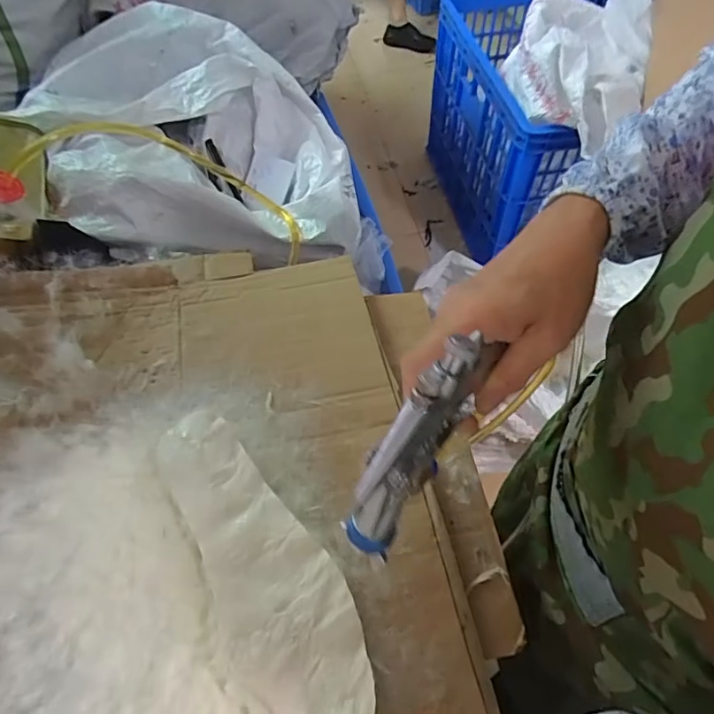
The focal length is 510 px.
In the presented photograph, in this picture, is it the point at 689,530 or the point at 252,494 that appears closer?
the point at 689,530

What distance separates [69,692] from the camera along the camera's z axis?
1.130ft

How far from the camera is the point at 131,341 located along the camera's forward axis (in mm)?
510

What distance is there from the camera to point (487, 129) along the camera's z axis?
1.329 metres

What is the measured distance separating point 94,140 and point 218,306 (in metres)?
0.310

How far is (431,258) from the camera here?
162.8 cm

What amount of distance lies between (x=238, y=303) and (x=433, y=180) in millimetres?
1381

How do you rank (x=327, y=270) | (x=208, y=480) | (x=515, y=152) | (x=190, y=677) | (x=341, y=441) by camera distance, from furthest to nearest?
1. (x=515, y=152)
2. (x=327, y=270)
3. (x=341, y=441)
4. (x=208, y=480)
5. (x=190, y=677)

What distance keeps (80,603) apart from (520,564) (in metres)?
0.383

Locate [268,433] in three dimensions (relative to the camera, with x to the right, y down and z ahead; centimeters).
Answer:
(-7.9, 6.8, 45.1)

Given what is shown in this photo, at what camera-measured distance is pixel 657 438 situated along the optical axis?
0.746ft

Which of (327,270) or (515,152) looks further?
(515,152)

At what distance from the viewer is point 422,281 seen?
1287mm

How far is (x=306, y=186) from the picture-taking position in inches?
28.90

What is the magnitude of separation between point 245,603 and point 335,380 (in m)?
0.208

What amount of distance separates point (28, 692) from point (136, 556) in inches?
4.06

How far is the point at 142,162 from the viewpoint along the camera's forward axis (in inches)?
24.89

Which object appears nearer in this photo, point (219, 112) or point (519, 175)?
point (219, 112)

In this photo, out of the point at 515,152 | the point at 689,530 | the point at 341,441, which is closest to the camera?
the point at 689,530

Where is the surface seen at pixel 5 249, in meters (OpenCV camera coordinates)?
(-0.407, -0.125, 0.587)

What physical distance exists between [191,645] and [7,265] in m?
0.408

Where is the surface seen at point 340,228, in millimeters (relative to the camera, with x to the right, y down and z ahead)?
(-24, -176, 701)

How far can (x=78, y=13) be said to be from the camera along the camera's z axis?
34.76 inches
